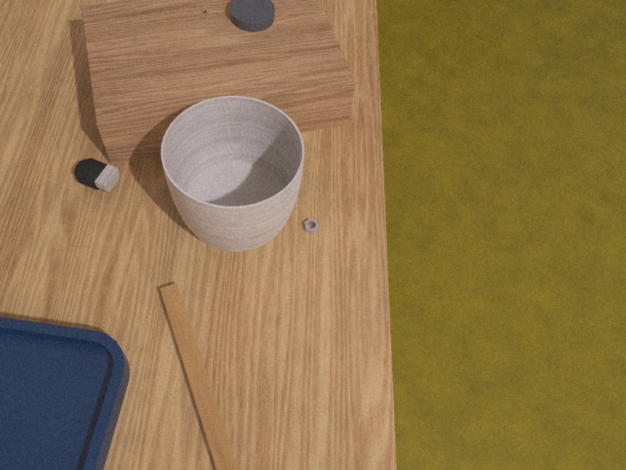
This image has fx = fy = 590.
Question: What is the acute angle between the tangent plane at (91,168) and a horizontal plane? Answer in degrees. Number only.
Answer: 1

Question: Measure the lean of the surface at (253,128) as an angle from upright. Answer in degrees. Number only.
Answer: 4

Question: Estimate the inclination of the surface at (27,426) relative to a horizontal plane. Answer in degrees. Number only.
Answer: 0

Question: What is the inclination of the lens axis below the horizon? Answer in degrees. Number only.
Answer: 59

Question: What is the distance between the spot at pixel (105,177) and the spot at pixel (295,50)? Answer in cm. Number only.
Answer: 18

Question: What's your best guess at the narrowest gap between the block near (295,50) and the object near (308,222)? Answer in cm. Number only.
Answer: 9

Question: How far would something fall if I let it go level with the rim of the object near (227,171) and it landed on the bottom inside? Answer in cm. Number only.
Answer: 7

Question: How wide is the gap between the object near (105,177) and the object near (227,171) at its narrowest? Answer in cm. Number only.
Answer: 5

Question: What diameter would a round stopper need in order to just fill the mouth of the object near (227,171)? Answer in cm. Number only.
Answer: 9

